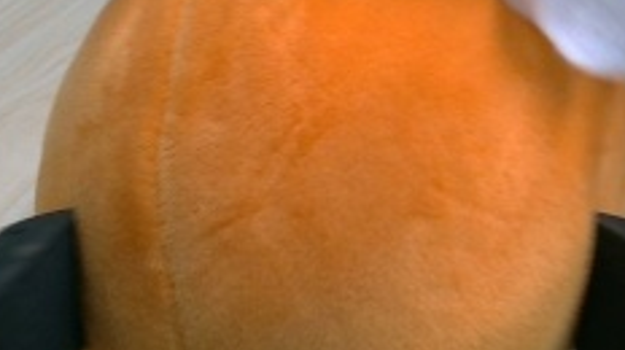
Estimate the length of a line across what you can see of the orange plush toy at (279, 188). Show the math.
Real size: about 7.9 cm
Edges: (60, 92), (575, 319)
Apparent size = sqrt((575 - 60)^2 + (319 - 92)^2) = 563 px
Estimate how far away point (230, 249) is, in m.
0.07
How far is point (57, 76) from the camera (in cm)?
22.1
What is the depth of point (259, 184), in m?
0.07
